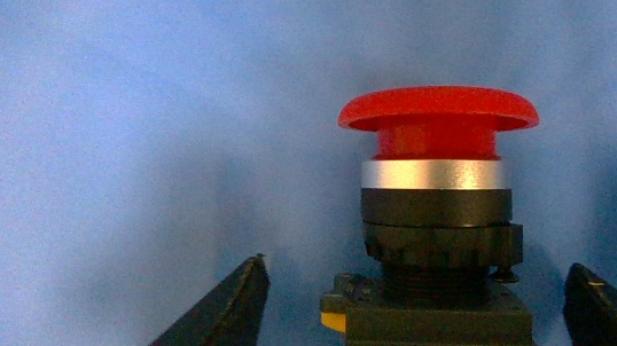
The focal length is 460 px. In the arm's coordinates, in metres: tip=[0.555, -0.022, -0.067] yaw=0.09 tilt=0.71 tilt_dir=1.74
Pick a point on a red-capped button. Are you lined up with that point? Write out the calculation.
Red-capped button: pixel (438, 226)
Going straight down, the gripper lands at: (406, 260)
Gap right in the picture ≈ 0.005 m
Gap up in the picture ≈ 0.007 m
Picture right, in the arm's axes = (cos(yaw), sin(yaw)) = (cos(0.09), sin(0.09)) = (0.996, 0.090)
Picture up, in the arm's axes = (-sin(yaw), cos(yaw)) = (-0.090, 0.996)
Move = gap right × picture right + gap up × picture up = 0.005 × (0.996, 0.090) + 0.007 × (-0.090, 0.996) = (0.004, 0.007) m
Target = tip + move = (0.555, -0.022) + (0.004, 0.007) = (0.559, -0.015) m
Length of the move = √(0.004² + 0.007²) = 0.008 m
Lined up (within 0.02 m)? 0.008 < 0.02, so yes
